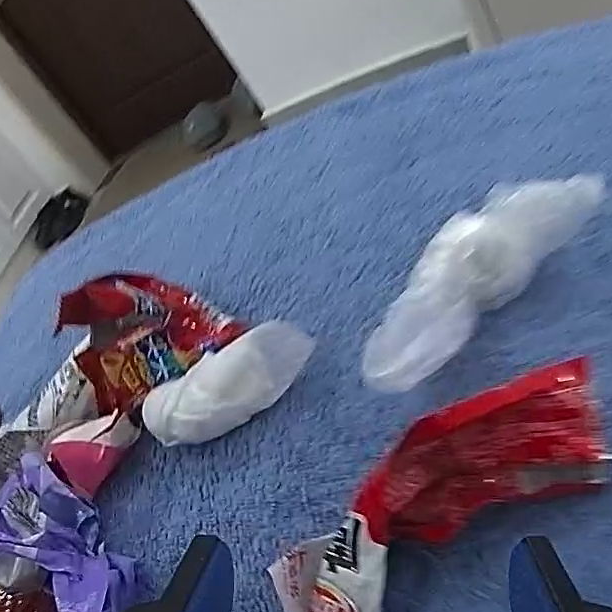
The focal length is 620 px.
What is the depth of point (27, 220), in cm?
205.9
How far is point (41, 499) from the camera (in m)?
0.209
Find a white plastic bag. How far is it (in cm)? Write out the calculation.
Location: (483, 255)
Edges: (436, 234), (506, 301)
Size in the image = sqrt((506 - 436)^2 + (301 - 234)^2) = 97 px
Actual size: about 3.3 cm
Distance from the camera = focal length * actual size / size in the image = 620 * 3.3 / 97 = 21.1 cm
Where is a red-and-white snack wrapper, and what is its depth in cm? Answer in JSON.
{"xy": [522, 440], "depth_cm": 15.1}
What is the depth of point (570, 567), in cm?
14.8
